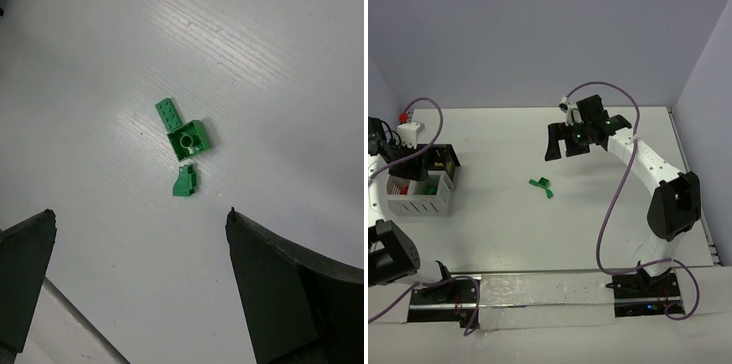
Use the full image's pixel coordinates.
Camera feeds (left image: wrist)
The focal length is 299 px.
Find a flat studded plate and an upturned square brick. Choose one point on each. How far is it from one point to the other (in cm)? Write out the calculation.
Flat studded plate: pixel (167, 115), depth ≈ 31.1 cm
Upturned square brick: pixel (189, 140), depth ≈ 30.0 cm
Gap across the image ≈ 3.4 cm
Depth gap = 31.1 − 30.0 = 1.1 cm
Distance = √(gap across the image² + depth gap²) = √(3.4² + 1.1²) = 3.6 cm
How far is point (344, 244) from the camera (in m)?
0.265
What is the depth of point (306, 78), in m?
0.255
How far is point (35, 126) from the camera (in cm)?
41.2
